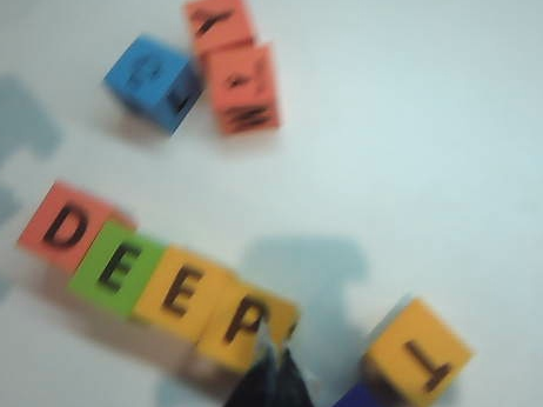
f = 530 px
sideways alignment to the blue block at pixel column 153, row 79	5 in left
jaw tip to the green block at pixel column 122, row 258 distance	12 in
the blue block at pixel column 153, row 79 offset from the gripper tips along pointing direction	13 in
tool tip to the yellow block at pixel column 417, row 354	11 in
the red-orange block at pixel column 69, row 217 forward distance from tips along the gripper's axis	9 in
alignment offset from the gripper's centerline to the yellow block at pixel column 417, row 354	3 in right, then 8 in down
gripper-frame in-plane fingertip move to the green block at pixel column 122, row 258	5 in left, then 7 in down
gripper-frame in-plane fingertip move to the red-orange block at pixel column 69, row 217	7 in left, then 6 in down
